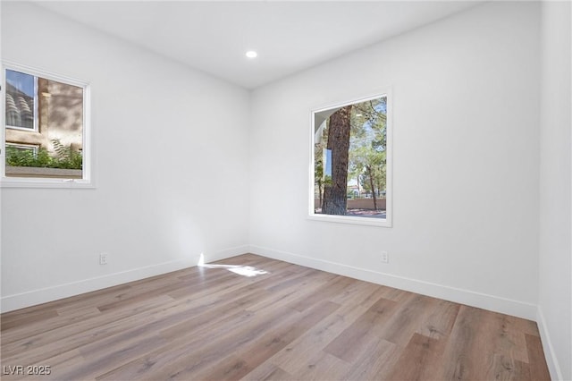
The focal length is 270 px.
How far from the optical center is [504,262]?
94.5 inches

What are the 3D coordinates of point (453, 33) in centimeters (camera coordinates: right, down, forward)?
(167, -157, 267)

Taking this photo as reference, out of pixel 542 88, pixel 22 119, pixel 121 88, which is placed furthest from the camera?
pixel 121 88

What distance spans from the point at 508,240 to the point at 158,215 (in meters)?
3.81

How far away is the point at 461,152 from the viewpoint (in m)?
2.62

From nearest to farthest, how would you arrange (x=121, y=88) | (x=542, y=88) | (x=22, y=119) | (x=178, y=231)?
(x=542, y=88), (x=22, y=119), (x=121, y=88), (x=178, y=231)

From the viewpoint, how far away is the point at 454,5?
2553 mm

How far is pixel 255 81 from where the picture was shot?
4348mm

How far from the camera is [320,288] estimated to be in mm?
3027

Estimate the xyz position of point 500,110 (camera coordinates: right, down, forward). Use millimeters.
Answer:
(1941, -722, 2416)

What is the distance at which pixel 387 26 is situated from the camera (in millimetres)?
2873

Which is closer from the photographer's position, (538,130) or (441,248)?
(538,130)

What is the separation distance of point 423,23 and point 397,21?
30 centimetres

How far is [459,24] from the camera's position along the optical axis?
2.64m

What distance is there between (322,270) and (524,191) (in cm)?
234

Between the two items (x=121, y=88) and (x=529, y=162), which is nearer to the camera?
(x=529, y=162)

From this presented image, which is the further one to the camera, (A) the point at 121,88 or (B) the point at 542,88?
(A) the point at 121,88

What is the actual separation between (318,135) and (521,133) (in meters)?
2.25

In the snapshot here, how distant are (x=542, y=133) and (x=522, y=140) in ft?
0.63

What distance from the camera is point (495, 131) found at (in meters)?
2.44

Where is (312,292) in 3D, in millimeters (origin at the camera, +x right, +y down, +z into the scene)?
(288, 1110, 2928)

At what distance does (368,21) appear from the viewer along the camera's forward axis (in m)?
2.80

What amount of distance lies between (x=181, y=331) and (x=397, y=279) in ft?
7.44
